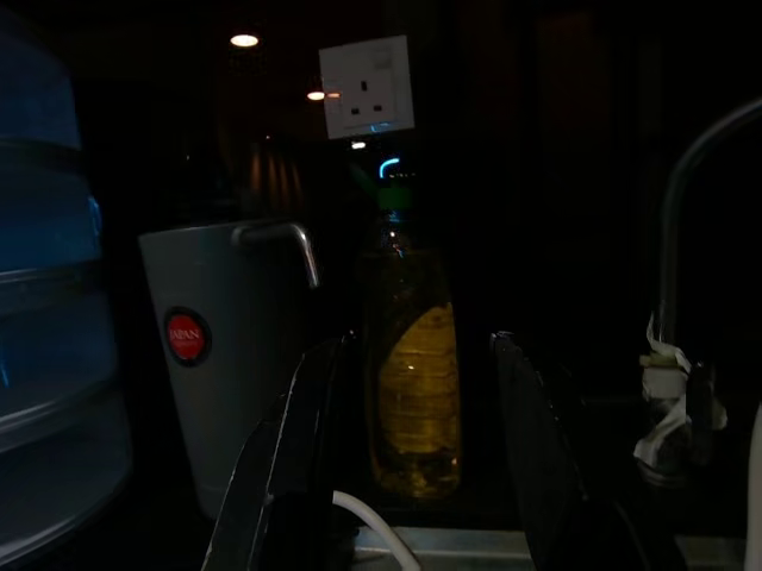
breadth of the yellow dish-soap bottle at (408, 330): 3.1 inches
camera-to-yellow dish-soap bottle at (408, 330) distance: 15.8 inches
the yellow dish-soap bottle at (408, 330) len: 10.4 inches
